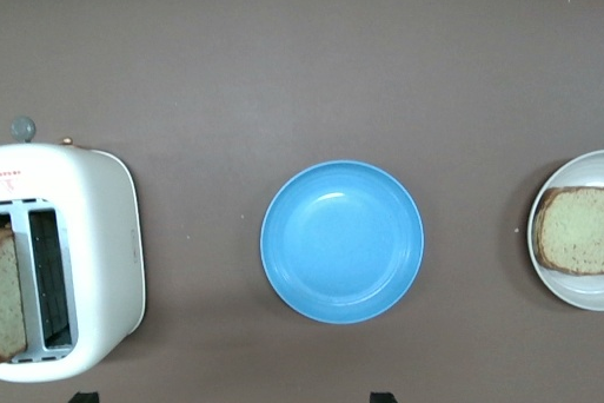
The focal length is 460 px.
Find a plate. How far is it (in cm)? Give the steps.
Position in the image: (340, 229)
Edges: (260, 242), (423, 242)
Span in pixels = 423 − 260 = 163 px
Actual span ≈ 19.8 cm
Depth = focal length × actual span ÷ span in pixels = 460 × 19.8 ÷ 163 = 55.9 cm
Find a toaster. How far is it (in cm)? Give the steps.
Position in the image: (64, 195)
Edges: (36, 144), (62, 377)
Span in pixels = √((62 − 36)² + (377 − 144)²) = 234 px
Actual span ≈ 21.4 cm
Depth = focal length × actual span ÷ span in pixels = 460 × 21.4 ÷ 234 = 42.1 cm
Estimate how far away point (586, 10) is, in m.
0.555
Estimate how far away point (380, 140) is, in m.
0.566
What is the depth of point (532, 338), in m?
0.588
